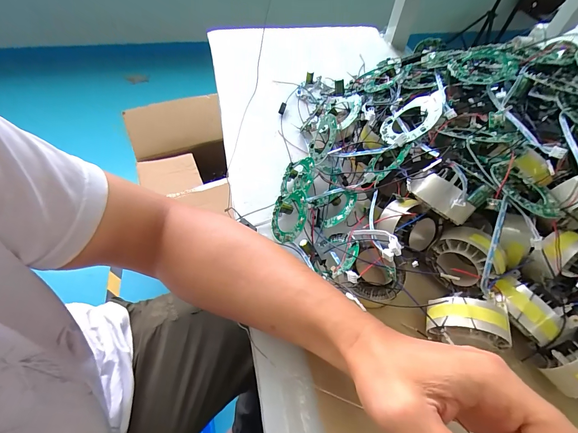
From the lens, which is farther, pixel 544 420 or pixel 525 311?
pixel 525 311

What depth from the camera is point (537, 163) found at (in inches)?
12.03

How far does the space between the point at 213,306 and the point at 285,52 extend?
753mm

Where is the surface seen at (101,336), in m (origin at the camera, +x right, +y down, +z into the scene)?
(-0.255, 0.163, 0.406)

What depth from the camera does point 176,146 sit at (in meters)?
1.19

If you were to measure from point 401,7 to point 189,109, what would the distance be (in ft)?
2.71

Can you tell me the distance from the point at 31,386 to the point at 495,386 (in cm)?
32.9

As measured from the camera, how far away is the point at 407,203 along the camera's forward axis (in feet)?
1.08

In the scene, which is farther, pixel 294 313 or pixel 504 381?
pixel 294 313

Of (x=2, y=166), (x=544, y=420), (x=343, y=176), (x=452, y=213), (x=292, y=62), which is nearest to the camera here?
(x=544, y=420)

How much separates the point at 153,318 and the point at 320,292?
335 mm

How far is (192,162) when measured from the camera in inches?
45.30

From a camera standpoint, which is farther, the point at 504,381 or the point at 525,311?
the point at 525,311

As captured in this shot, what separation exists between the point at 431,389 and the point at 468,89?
1.149ft

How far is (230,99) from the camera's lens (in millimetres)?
781

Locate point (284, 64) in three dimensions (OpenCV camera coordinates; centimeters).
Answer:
(-1.4, -44.7, 87.6)

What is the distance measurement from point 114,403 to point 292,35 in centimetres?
78.4

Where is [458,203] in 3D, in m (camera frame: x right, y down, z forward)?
(0.156, -0.012, 0.274)

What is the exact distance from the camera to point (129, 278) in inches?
44.92

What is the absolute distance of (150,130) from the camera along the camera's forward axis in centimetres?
119.7

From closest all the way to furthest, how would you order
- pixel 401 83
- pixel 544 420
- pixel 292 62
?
1. pixel 544 420
2. pixel 401 83
3. pixel 292 62

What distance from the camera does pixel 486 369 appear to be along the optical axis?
0.529 ft

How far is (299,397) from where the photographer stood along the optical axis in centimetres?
27.4
